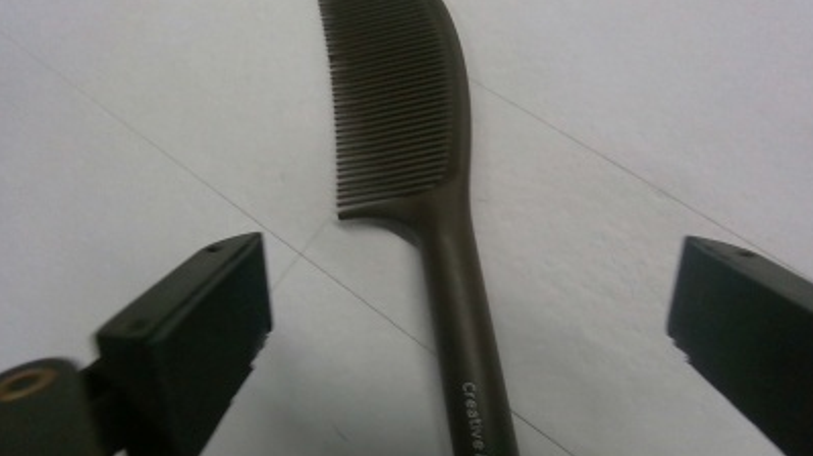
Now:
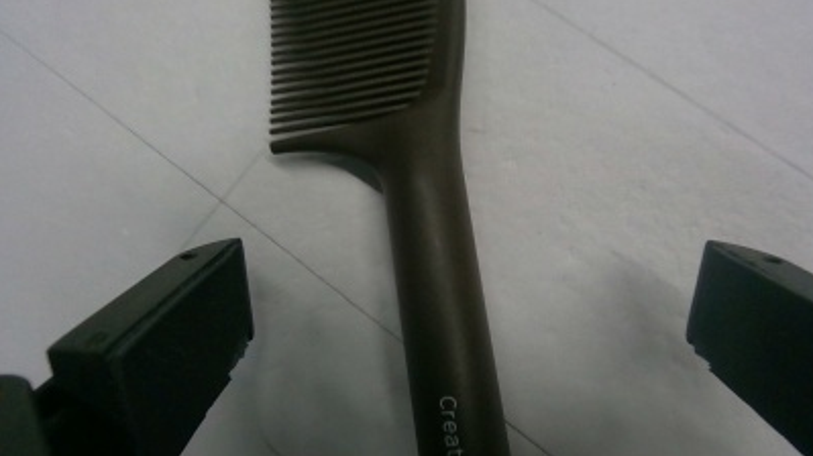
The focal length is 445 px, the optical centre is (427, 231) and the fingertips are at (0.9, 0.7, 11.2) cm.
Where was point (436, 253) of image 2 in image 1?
[457, 286]
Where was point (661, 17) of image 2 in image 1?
[609, 117]
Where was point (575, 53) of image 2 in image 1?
[550, 144]
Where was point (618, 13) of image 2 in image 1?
[579, 114]
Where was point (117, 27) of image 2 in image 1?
[224, 133]
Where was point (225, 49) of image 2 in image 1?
[302, 147]
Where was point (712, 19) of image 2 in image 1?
[645, 117]
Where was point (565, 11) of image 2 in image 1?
[541, 114]
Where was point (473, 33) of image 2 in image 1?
[477, 131]
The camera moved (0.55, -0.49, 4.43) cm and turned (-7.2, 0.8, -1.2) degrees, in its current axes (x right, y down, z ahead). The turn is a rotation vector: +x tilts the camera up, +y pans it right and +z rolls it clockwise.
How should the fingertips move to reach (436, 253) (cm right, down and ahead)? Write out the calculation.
Same point in image 1: (457, 286)
Lens distortion: small
Corrected for the turn = (457, 286) rotated by (7.2, -0.8, 1.2) degrees = (450, 230)
Disparity in y = 230 - 253 = -23 px
Pixels from centre = 230 - 231 = -1 px
Depth = (focal length * move down - pixels from centre * move ahead) / disparity = (445 * (-0.49) - (-1) * 4.43) / (-23) = (-218.05 - (-4.43)) / (-23) = -213.62 / (-23) = 9.3 cm
Right of the camera = (x - centre x) * depth / focal length = (436 - 427) * 9.3 / 445 = 0.2 cm
Down from the camera = (y - centre y) * depth / focal length = (253 - 231) * 9.3 / 445 = 0.5 cm
Offset = (right, down, depth) - fingertips = (0.2, 0.5, 9.3) - (0.9, 0.7, 11.2) = (-0.7, -0.2, -1.9) cm
Between the fingers? yes
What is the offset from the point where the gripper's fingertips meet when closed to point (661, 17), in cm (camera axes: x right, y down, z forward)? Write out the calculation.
Same point in image 1: (609, 117)
Lens distortion: small
Corrected for the turn = (609, 117) rotated by (7.2, -0.8, 1.2) degrees = (612, 60)
Disparity in x = 612 - 661 = -49 px
Pixels from centre = 612 - 427 = 185 px
Depth = (focal length * move right - pixels from centre * move ahead) / disparity = (445 * 0.55 - 185 * 4.43) / (-49) = (244.75 - 819.55) / (-49) = -574.8 / (-49) = 11.7 cm
Right of the camera = (x - centre x) * depth / focal length = (661 - 427) * 11.7 / 445 = 6.2 cm
Down from the camera = (y - centre y) * depth / focal length = (17 - 231) * 11.7 / 445 = -5.6 cm
Offset = (right, down, depth) - fingertips = (6.2, -5.6, 11.7) - (0.9, 0.7, 11.2) = (5.3, -6.3, 0.5) cm
Between the fingers? no
